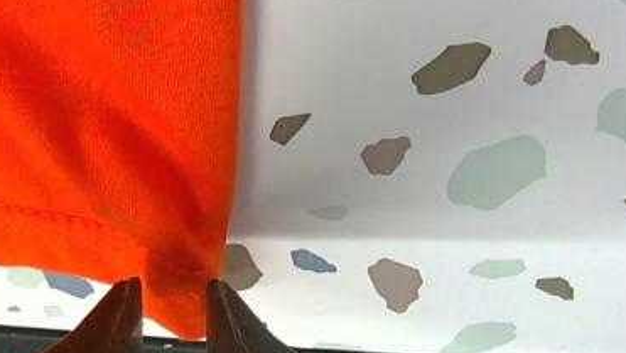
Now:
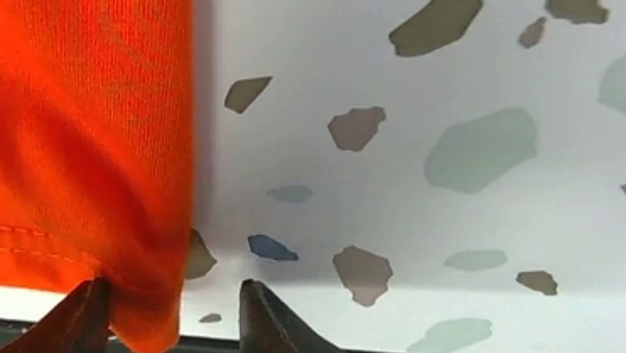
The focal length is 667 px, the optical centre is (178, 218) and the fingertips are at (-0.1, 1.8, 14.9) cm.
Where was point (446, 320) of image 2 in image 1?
[473, 324]
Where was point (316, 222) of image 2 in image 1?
[352, 237]
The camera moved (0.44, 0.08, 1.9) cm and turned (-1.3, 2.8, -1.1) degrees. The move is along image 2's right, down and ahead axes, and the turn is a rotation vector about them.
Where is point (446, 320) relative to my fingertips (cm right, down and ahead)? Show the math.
Match in image 1: (473, 324)
Lens distortion: small, but the parallax is too slight for a reliable depth
Estimated depth ≈ 15.4 cm
Right of the camera = (x - centre x) * depth / focal length = (446 - 178) * 15.4 / 667 = 6.2 cm
Down from the camera = (y - centre y) * depth / focal length = (320 - 218) * 15.4 / 667 = 2.4 cm
From the fingertips = (right, down, depth) - fingertips = (6.2, 2.4, 15.4) - (-0.1, 1.8, 14.9) = (6.3, 0.6, 0.5) cm
Between the fingers? no
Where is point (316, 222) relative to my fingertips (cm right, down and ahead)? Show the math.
Match in image 1: (352, 237)
Lens distortion: small
Corrected for the turn = (352, 237) rotated by (1.3, -2.8, 1.1) degrees = (317, 225)
Parallax in y = 225 - 222 = 3 px, too small to triangulate
Estimated depth ≈ 13.7 cm
Right of the camera = (x - centre x) * depth / focal length = (316 - 178) * 13.7 / 667 = 2.8 cm
Down from the camera = (y - centre y) * depth / focal length = (222 - 218) * 13.7 / 667 = 0.1 cm
From the fingertips = (right, down, depth) - fingertips = (2.8, 0.1, 13.7) - (-0.1, 1.8, 14.9) = (2.9, -1.7, -1.2) cm
Between the fingers? no
